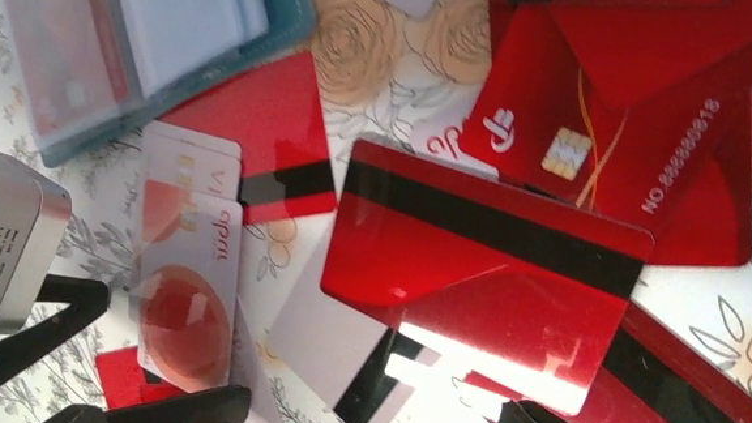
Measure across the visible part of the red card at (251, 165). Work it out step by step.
Actual size: about 5.2 cm
Edges: (236, 79), (261, 221)
Size in the image = sqrt((261 - 236)^2 + (221 - 79)^2) = 144 px
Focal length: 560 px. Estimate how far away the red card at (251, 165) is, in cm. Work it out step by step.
Depth = focal length * actual size / size in the image = 560 * 5.2 / 144 = 20.2 cm
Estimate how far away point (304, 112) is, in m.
0.186
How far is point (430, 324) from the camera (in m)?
0.170
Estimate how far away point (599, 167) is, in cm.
13.6
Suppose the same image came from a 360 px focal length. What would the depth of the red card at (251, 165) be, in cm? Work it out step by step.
Depth = focal length * actual size / size in the image = 360 * 5.2 / 144 = 13.0 cm
